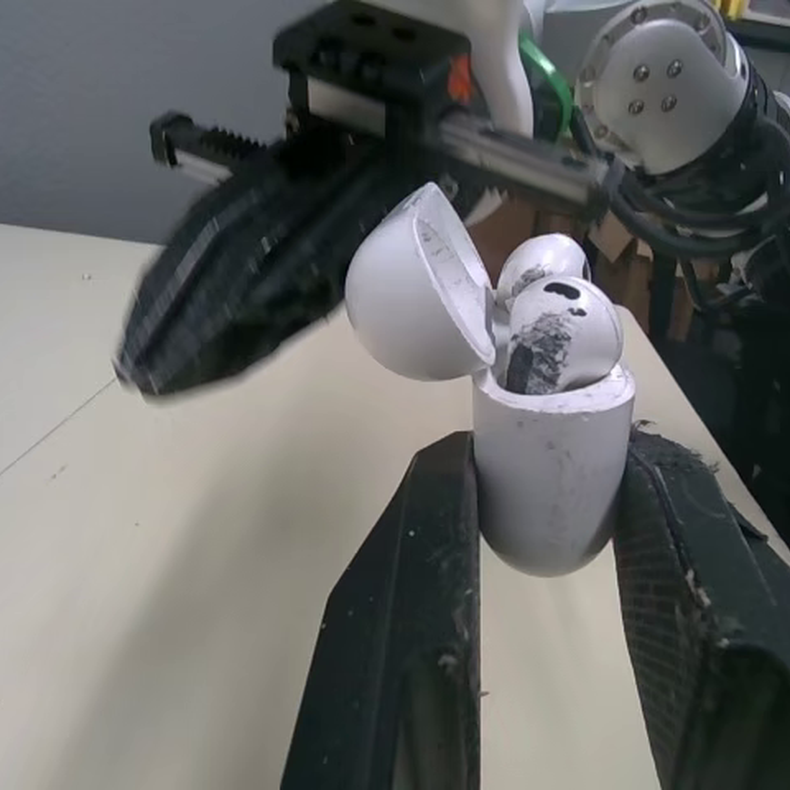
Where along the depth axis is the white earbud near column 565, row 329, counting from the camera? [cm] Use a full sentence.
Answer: From the viewpoint of this photo, the white earbud near column 565, row 329 is 7.7 cm away.
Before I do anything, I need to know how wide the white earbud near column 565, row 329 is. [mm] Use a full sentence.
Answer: The breadth of the white earbud near column 565, row 329 is about 13 mm.
